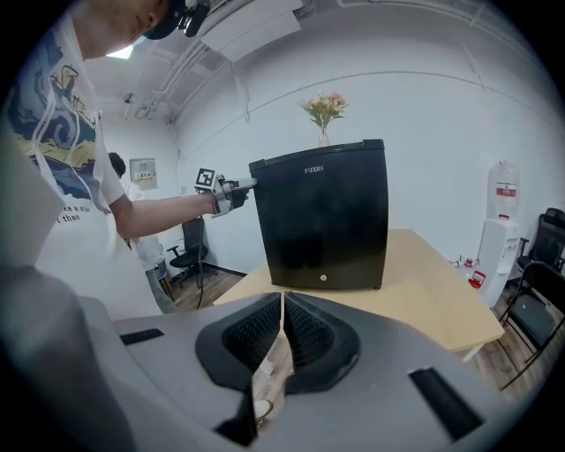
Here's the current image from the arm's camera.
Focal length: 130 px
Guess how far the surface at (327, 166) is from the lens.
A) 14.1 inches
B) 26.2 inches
A)
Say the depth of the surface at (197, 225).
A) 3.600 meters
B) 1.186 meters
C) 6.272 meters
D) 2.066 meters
D)
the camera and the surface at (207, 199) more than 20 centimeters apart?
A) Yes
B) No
A)
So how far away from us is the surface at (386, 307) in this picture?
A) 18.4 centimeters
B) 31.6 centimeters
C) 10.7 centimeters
B)
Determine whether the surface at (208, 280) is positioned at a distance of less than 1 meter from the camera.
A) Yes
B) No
B)
